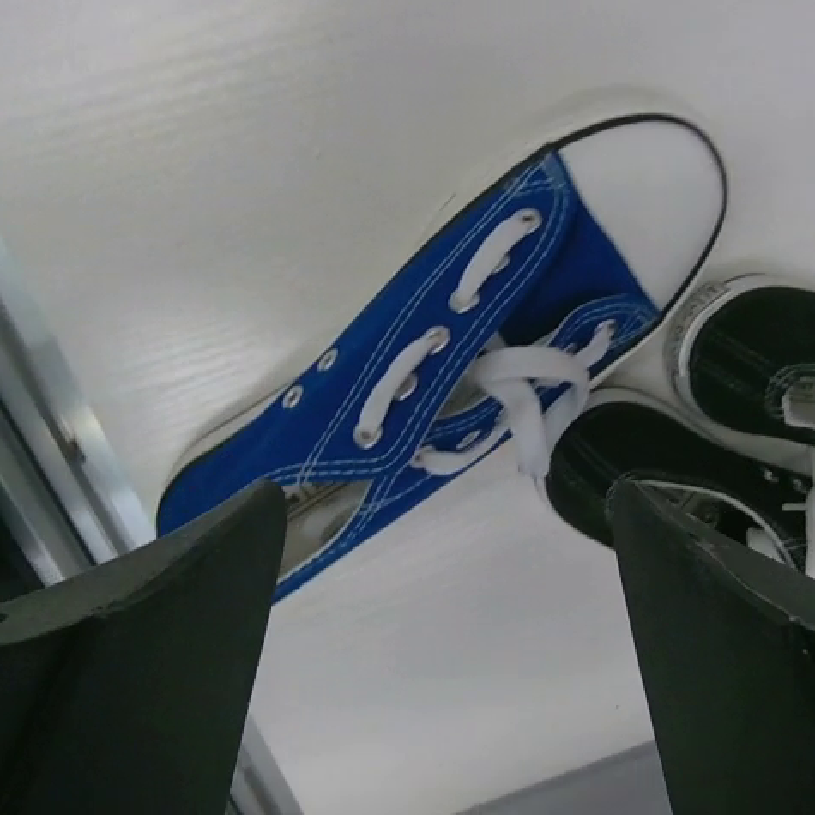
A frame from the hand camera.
Q: Say someone nudges the black canvas shoe seen at (774, 510) straight away from the middle of the picture. Would it slide right or left?
Options: left | right
A: right
Q: Looking at a transparency of this image from its reverse side, is the black canvas shoe seen at (774, 510) to the left or right?
Options: left | right
A: left
